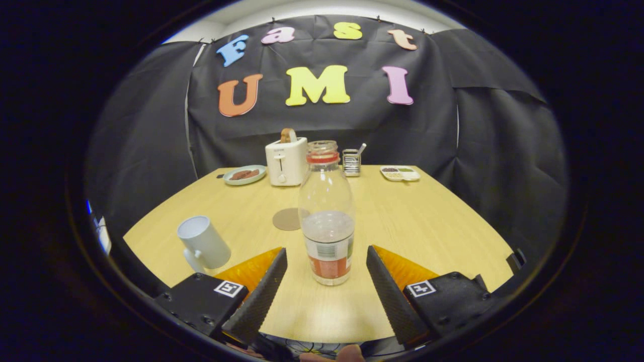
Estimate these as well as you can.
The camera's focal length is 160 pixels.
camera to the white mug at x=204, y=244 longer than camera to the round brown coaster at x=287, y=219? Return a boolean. false
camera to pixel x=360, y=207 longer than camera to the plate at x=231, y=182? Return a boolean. false
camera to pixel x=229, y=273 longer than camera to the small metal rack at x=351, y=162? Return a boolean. false
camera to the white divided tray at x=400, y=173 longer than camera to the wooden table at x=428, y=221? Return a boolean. true
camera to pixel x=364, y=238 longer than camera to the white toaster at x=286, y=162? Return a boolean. false
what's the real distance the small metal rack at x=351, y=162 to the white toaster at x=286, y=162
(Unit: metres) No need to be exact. 0.25 metres
